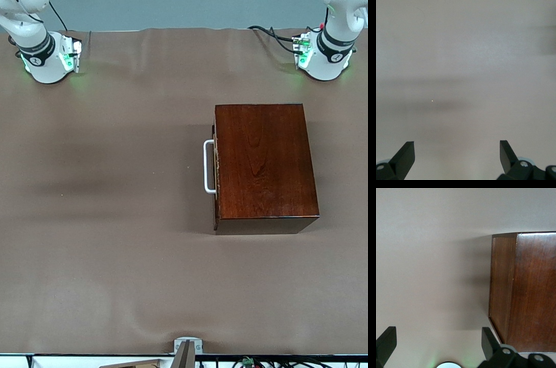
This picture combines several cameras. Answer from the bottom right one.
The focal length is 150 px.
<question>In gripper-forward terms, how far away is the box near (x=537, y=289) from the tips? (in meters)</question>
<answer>0.21 metres.</answer>
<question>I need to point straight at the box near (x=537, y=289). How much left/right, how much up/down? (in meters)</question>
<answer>Right 0.24 metres, then up 0.02 metres.</answer>
